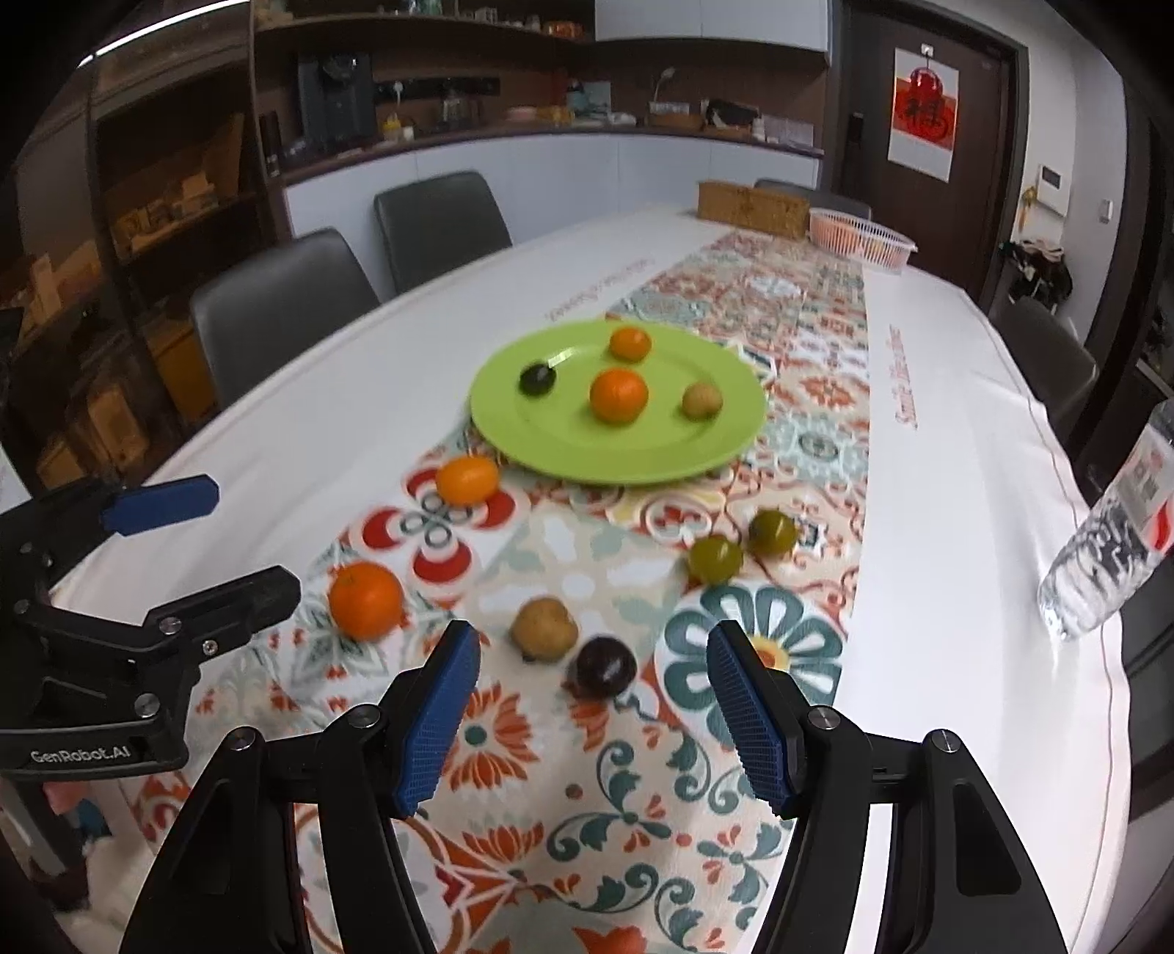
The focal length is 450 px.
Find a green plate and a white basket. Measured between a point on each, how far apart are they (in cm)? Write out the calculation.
Green plate: pixel (552, 432), depth: about 31.2 cm
White basket: pixel (841, 233), depth: about 73.9 cm
Difference across the image: about 77.7 cm
Depth difference = 73.9 - 31.2 = 42.7 cm
Straight-line distance = sqrt(difference across the image^2 + depth difference^2) = sqrt(77.7^2 + 42.7^2) = 88.7 cm
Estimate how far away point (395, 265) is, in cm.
89.5
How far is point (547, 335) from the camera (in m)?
0.386
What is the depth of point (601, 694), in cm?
17.8
